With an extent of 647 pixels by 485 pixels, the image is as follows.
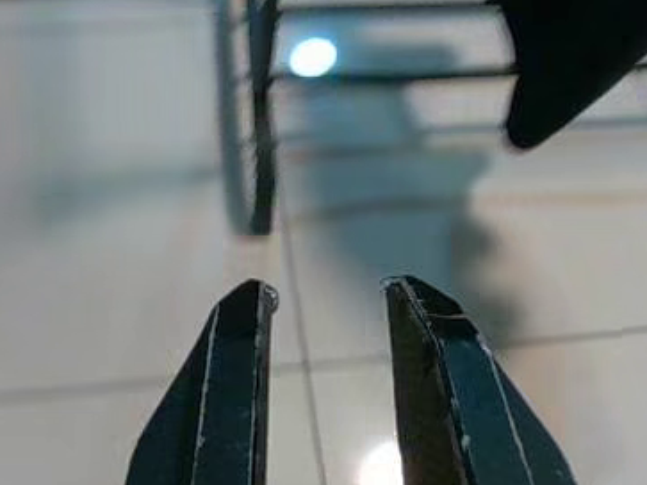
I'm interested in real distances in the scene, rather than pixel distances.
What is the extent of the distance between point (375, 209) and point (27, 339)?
46.5cm

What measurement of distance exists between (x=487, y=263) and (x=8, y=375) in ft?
1.972

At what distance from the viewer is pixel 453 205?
97.1 centimetres

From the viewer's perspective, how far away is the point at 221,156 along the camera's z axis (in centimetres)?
98.8

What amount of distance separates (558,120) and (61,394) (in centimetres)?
63.5

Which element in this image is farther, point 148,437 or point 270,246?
point 270,246

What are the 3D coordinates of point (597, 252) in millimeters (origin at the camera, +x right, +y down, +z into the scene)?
(354, 11, 955)

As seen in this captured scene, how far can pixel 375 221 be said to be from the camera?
3.125ft

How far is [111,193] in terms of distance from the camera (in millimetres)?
948

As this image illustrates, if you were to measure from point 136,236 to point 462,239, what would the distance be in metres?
0.421

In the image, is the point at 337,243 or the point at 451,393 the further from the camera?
the point at 337,243

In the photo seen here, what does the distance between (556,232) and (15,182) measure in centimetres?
72.3

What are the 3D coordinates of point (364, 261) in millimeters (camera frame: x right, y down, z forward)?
(51, 22, 925)

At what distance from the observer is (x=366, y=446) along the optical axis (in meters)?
0.829

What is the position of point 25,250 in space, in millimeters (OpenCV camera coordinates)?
(-380, 10, 902)

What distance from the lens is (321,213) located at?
95.4 cm

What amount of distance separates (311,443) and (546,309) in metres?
0.334

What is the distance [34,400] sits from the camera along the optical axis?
32.56 inches

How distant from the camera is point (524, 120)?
80.0 centimetres

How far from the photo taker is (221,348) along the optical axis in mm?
85
